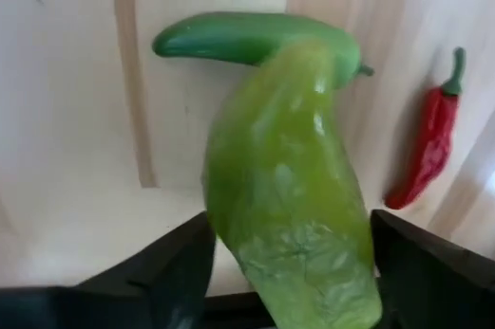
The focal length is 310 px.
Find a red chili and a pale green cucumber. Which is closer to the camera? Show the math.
Red chili: at (430, 142), depth: about 10.8 cm
Pale green cucumber: at (288, 198), depth: about 7.0 cm
Comparison: 7.0 < 10.8
Closer: pale green cucumber
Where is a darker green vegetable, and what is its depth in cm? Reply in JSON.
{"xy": [240, 35], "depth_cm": 7.6}
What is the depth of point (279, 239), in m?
0.076
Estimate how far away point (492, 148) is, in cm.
13.1
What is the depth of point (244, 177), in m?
0.068
